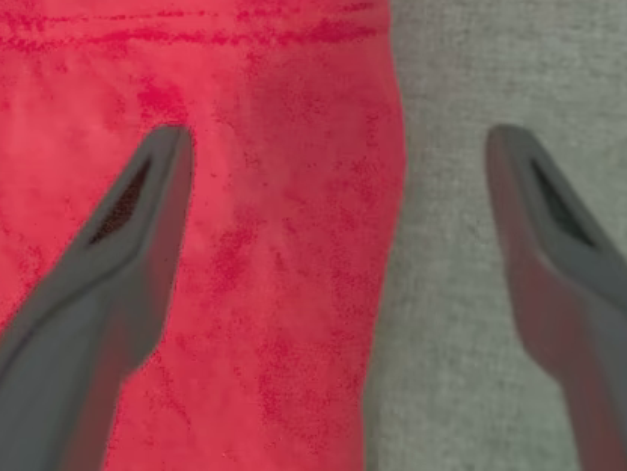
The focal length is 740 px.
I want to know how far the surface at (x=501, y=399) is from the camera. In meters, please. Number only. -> 0.142
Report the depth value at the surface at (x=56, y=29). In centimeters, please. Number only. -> 14.5
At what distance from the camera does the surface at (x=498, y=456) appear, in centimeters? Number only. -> 14.4
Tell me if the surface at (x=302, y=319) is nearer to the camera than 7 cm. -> no
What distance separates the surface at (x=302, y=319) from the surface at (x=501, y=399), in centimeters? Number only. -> 4.0
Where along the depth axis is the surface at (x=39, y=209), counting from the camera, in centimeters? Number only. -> 14.9
